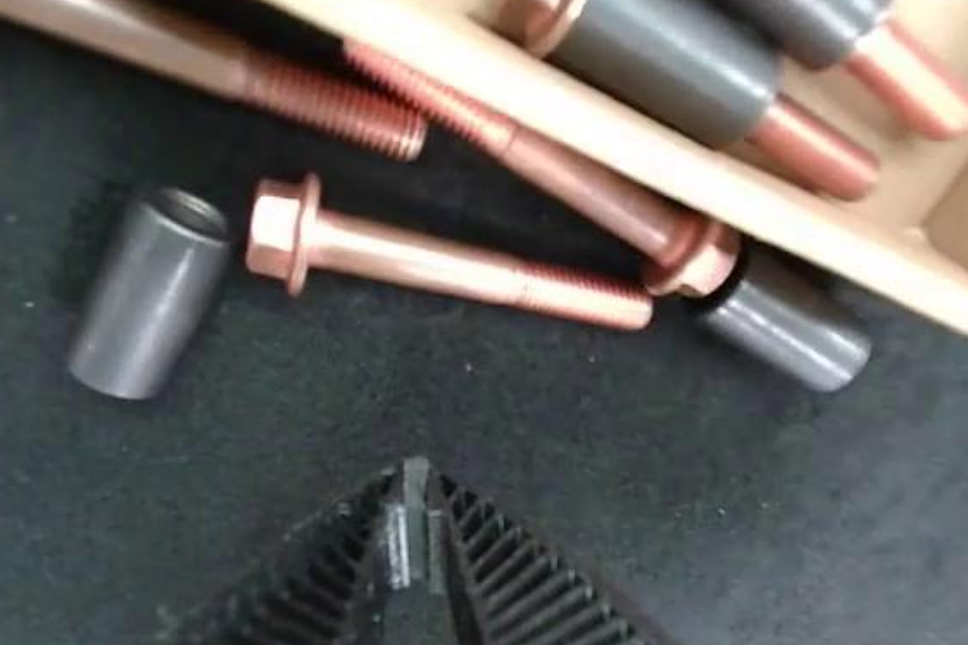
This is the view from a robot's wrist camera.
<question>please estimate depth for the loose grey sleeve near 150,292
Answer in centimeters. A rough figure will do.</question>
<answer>Depth: 12 cm.</answer>
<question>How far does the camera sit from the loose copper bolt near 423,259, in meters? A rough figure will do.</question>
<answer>0.13 m from the camera.</answer>
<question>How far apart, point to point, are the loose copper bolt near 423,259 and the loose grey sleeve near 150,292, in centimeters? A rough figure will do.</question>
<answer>I get 4 cm.</answer>
